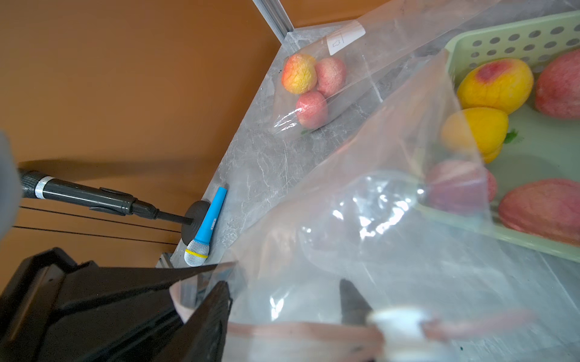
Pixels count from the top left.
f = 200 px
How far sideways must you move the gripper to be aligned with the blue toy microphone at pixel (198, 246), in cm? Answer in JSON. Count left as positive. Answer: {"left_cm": 19}
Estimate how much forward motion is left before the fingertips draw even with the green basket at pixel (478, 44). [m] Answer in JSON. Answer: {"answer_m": 0.22}
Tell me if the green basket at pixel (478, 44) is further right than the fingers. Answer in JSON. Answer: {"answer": true}
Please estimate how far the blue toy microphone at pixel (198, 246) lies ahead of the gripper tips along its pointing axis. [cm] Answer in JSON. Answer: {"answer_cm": 28}
